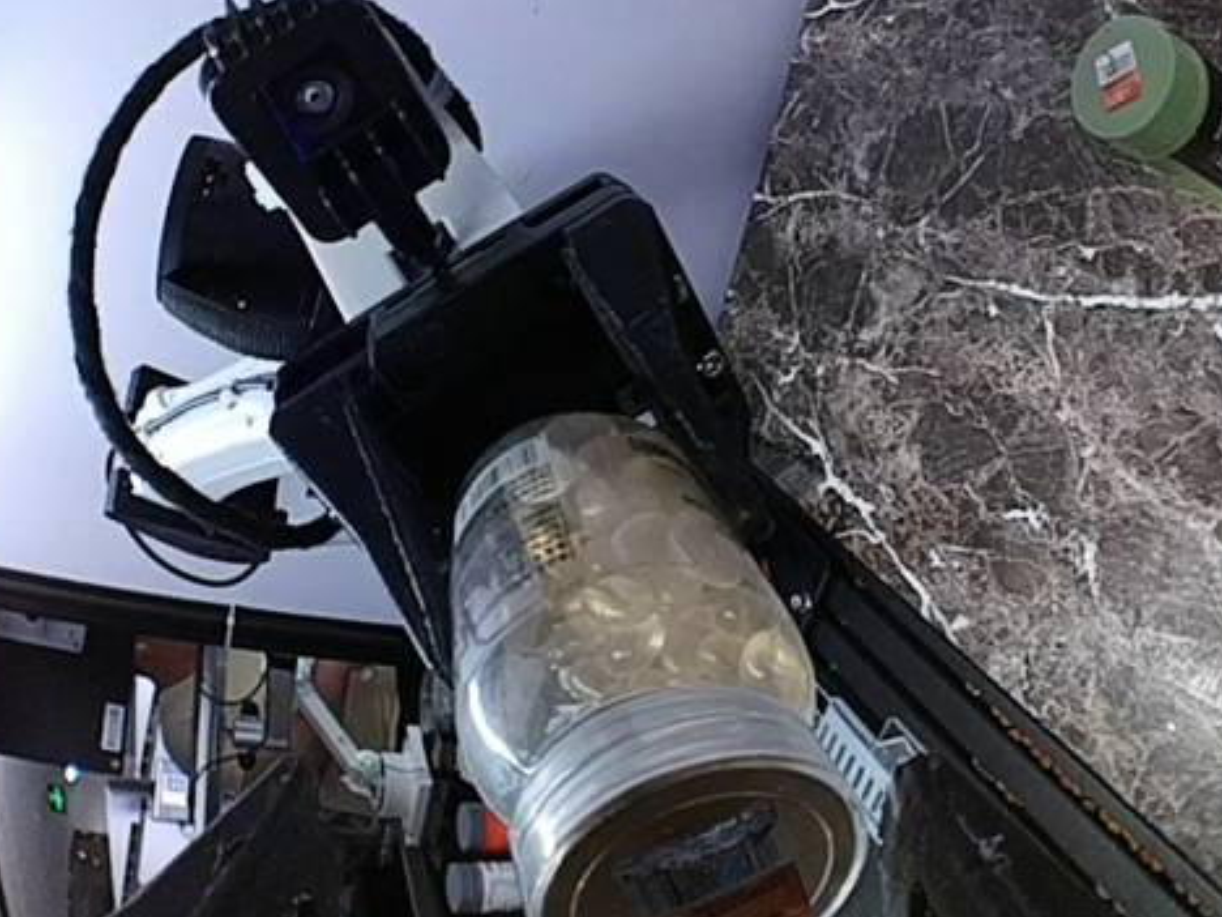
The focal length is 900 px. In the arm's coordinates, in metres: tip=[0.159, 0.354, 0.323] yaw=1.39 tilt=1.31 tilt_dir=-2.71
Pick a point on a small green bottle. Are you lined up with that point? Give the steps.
Small green bottle: pixel (1150, 103)
Where the gripper would land if it went straight down: (610, 808)
Error right in the picture ≈ -0.002 m
Error up in the picture ≈ 0.202 m
Picture right, in the arm's axes = (cos(yaw), sin(yaw)) = (cos(1.39), sin(1.39)) = (0.180, 0.984)
Picture up, in the arm's axes = (-sin(yaw), cos(yaw)) = (-0.984, 0.180)
Move = error right × picture right + error up × picture up = -0.002 × (0.180, 0.984) + 0.202 × (-0.984, 0.180) = (-0.199, 0.034) m
Target = tip + move = (0.159, 0.354) + (-0.199, 0.034) = (-0.040, 0.388) m
Length of the move = √((-0.199)² + 0.034²) = 0.202 m
Lined up (within 0.02 m)? 0.202 ≥ 0.02, so no
